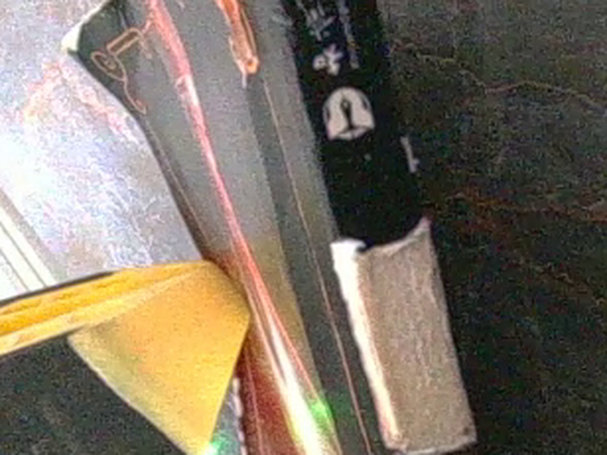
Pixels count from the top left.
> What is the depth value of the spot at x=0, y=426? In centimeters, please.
15.2 centimeters
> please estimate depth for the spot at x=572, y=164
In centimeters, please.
11.2 centimeters
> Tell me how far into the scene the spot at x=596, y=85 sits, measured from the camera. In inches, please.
4.1 inches
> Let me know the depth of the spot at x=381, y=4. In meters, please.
0.138 meters
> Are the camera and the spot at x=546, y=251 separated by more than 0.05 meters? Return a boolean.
true
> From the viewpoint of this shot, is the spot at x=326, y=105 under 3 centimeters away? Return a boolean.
false
